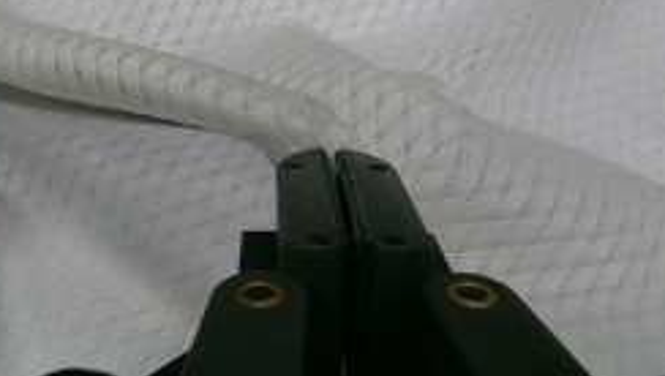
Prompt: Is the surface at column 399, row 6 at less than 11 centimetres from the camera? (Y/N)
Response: N

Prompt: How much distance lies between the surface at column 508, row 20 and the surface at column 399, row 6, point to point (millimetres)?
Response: 38

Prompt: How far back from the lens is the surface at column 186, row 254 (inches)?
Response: 6.2

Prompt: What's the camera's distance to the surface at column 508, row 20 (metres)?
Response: 0.209

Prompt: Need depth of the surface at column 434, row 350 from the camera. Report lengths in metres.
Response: 0.070

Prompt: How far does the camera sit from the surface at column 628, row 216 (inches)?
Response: 6.8

